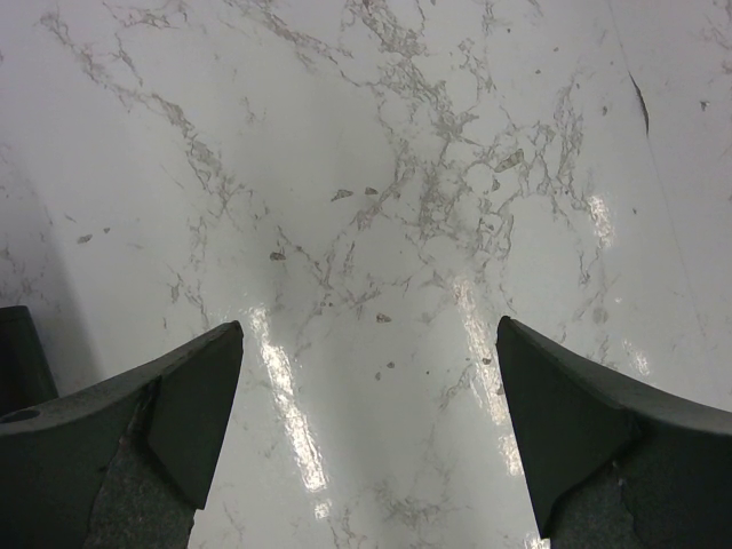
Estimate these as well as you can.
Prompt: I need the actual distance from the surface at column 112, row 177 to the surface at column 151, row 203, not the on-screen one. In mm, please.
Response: 30 mm

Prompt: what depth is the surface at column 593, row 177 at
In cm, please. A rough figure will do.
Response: 34 cm

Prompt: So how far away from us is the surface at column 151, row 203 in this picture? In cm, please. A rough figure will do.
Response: 30 cm

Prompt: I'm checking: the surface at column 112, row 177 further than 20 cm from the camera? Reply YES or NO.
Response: YES

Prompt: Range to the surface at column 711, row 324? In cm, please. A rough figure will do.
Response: 35 cm

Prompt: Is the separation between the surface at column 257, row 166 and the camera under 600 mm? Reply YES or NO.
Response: YES

